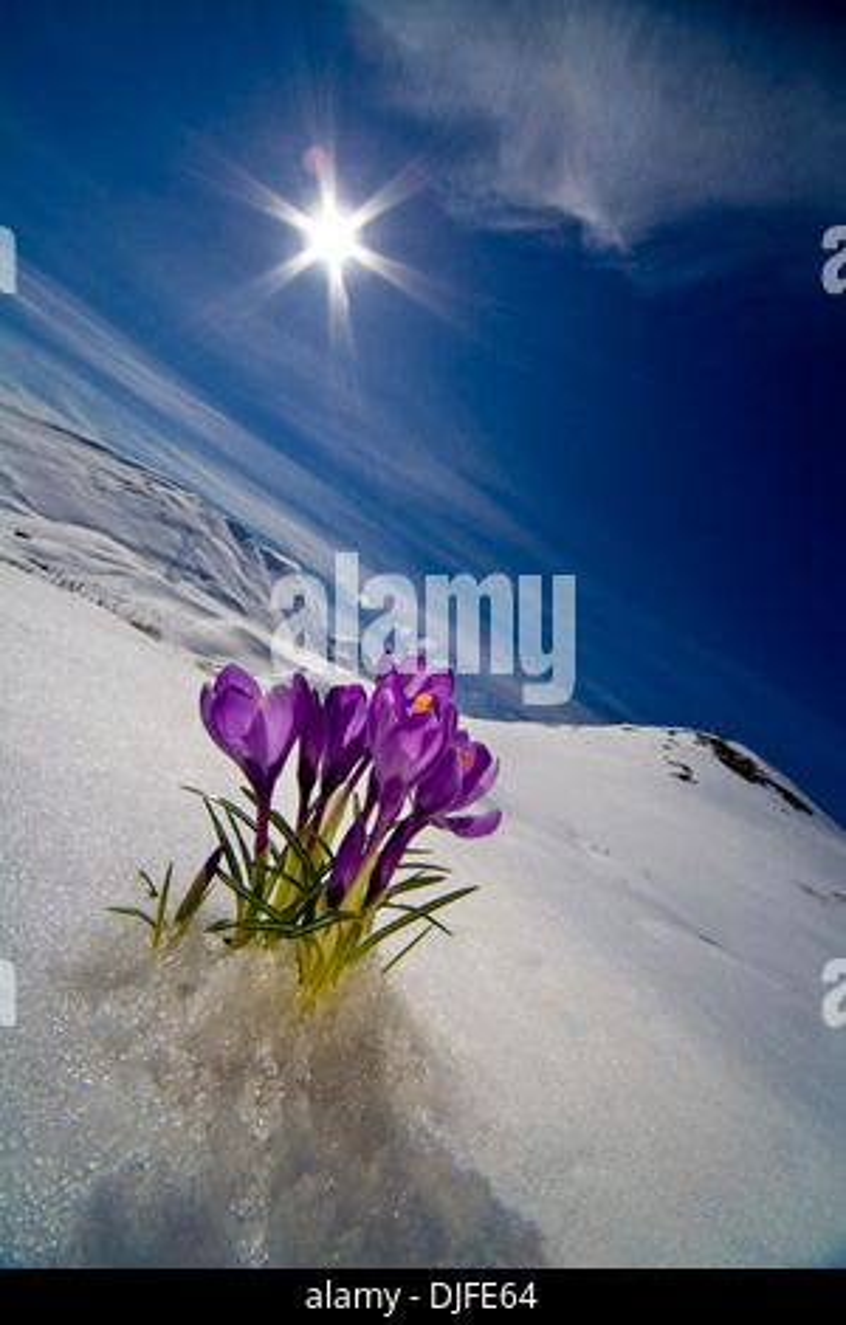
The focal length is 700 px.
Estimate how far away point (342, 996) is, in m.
0.199
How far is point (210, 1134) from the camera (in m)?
0.156
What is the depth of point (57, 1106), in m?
0.152
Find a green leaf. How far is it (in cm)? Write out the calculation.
Pixel: (410, 920)
Edges: (351, 957), (477, 889)
Size in pixels = √((477 - 351)² + (957 - 889)²) = 143 px
Physical size ≈ 4.5 cm
Depth = focal length · physical size / size in pixels = 700 · 4.5 / 143 = 22.0 cm
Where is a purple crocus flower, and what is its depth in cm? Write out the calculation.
Pixel: (255, 731)
Edges: (238, 666), (266, 849)
Size in pixels = √((266 - 238)² + (849 - 666)²) = 185 px
Physical size ≈ 5.4 cm
Depth = focal length · physical size / size in pixels = 700 · 5.4 / 185 = 20.4 cm
